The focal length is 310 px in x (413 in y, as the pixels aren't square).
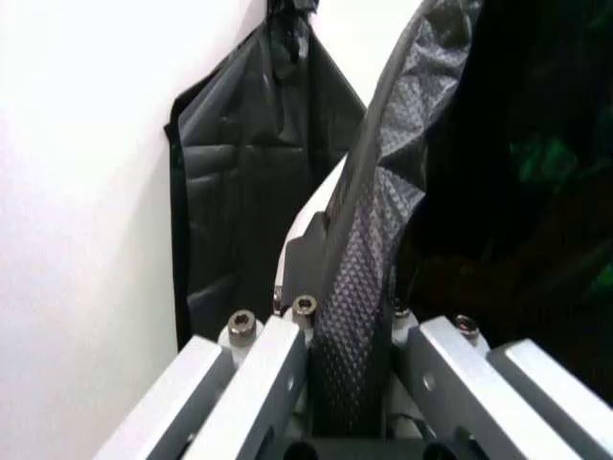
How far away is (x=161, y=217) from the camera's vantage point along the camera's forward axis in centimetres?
37.4

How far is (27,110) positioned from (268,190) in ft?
0.819

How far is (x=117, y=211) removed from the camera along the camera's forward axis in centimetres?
34.9

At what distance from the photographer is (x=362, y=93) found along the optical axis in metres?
0.506

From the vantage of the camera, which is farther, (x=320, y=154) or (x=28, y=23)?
(x=320, y=154)

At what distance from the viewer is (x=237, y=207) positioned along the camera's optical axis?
0.375 metres

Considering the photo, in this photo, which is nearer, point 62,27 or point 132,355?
point 62,27

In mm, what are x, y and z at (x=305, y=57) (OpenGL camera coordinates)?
(0, 174, -409)

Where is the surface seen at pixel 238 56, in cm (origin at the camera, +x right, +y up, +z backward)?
(-8.0, 16.1, -37.5)

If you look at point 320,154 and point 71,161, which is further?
point 320,154

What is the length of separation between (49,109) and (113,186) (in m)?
0.077

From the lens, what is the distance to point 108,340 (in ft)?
1.184

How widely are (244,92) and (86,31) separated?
164 mm

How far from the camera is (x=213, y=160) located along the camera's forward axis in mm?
349

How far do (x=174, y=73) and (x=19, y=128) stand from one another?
15.3cm

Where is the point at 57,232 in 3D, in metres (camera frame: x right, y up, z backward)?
(-0.260, 0.001, -0.322)

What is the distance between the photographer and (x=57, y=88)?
30.7 centimetres

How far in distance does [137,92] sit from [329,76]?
23.8 centimetres

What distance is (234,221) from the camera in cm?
37.6

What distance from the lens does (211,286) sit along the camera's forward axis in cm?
36.8

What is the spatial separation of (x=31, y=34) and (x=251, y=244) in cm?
26.7
